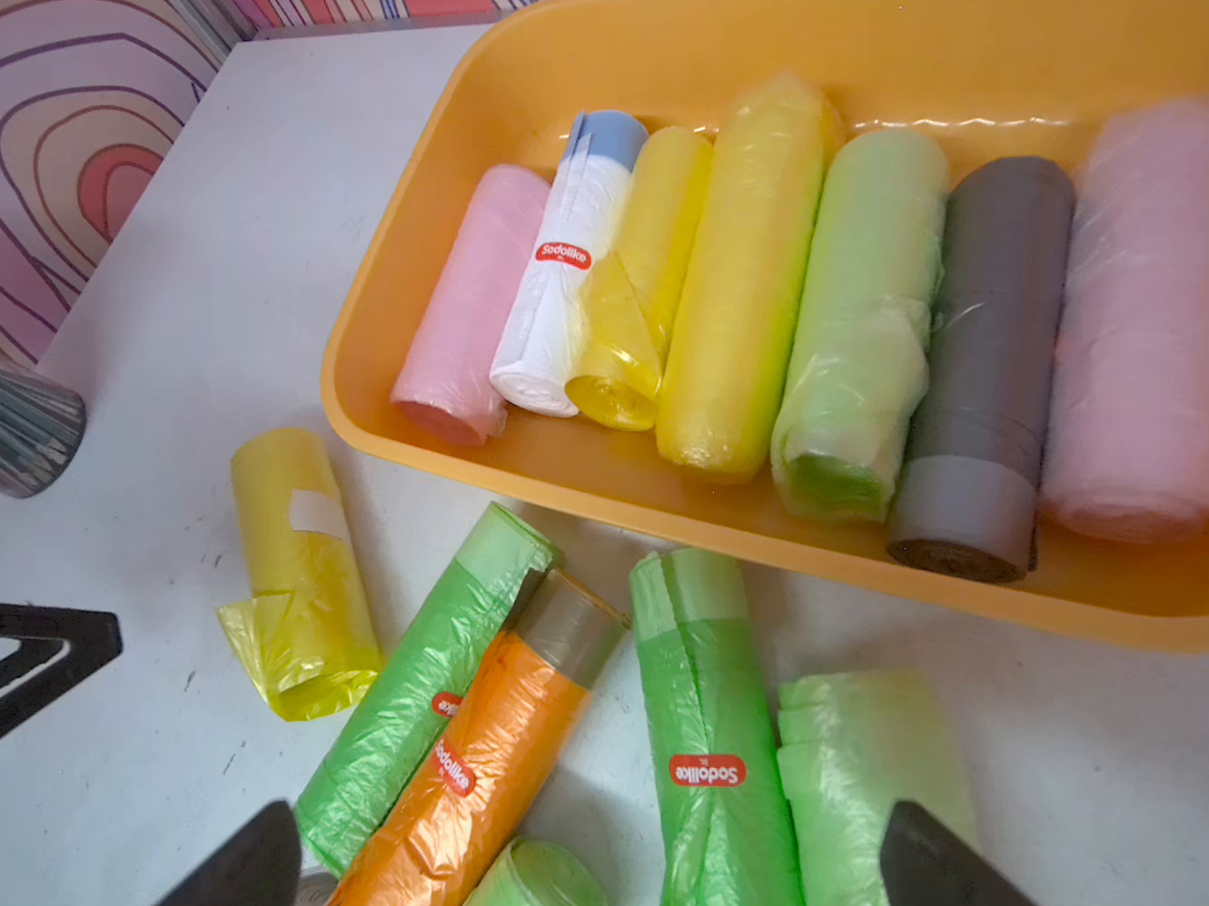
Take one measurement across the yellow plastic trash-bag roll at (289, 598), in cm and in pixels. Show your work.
True span ≈ 14.0 cm
Opposite edges: (251, 440), (319, 716)
Span in the image = √((319 − 251)² + (716 − 440)²) = 284 px
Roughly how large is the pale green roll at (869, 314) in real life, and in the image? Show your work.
True span ≈ 15.3 cm
Opposite edges: (827, 519), (907, 129)
Span in the image = √((907 − 827)² + (519 − 129)²) = 398 px
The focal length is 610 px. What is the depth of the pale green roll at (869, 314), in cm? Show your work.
Distance = focal length × true span / span in the image = 610 × 15.3 / 398 = 23.4 cm
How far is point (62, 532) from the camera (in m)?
0.424
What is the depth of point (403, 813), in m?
0.233
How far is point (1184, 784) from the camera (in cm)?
19.4
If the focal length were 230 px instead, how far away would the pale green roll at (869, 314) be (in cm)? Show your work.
Distance = focal length × true span / span in the image = 230 × 15.3 / 398 = 8.8 cm
